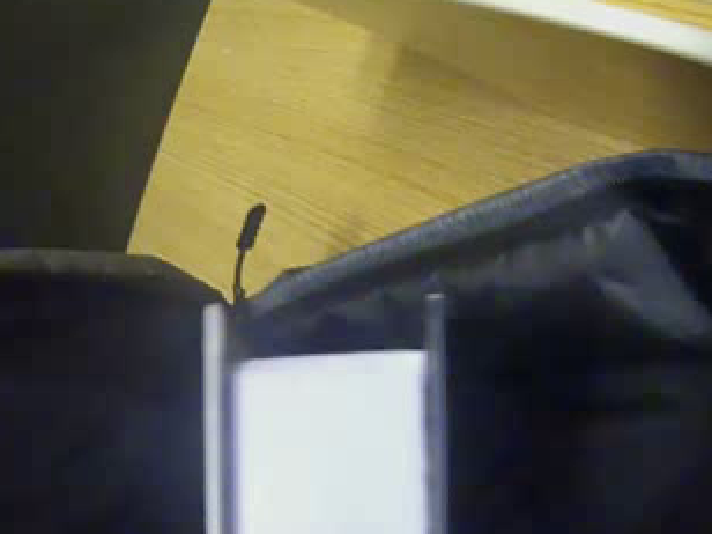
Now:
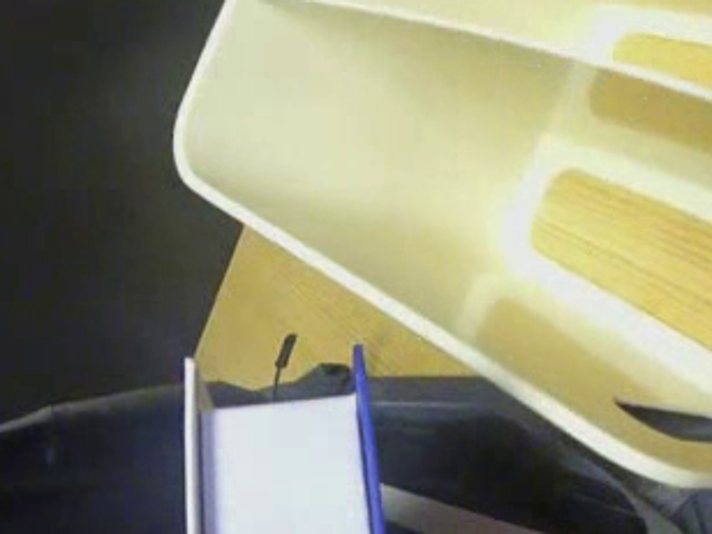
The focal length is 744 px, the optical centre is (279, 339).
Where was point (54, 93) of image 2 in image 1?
out of view
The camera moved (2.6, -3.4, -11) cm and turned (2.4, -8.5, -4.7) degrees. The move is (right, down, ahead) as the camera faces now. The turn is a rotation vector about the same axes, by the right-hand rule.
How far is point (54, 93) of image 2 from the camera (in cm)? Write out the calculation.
Same point in image 1: out of view, so can't triangulate
Depth by eye ≈ 49.8 cm
